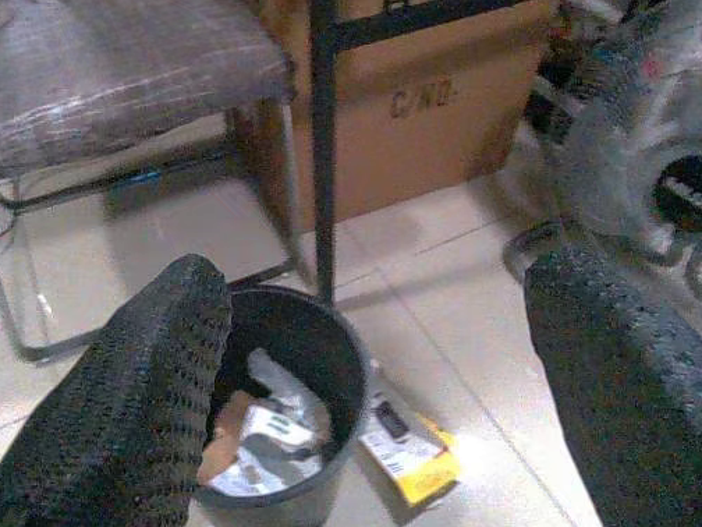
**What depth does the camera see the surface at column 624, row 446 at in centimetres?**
7.5cm.

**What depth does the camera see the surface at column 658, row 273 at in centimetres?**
84.6cm.

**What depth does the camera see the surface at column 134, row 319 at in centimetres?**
7.8cm.

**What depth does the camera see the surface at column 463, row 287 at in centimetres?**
102.4cm.

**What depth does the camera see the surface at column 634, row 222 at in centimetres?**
80.3cm.

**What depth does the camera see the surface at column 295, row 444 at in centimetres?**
69.2cm.

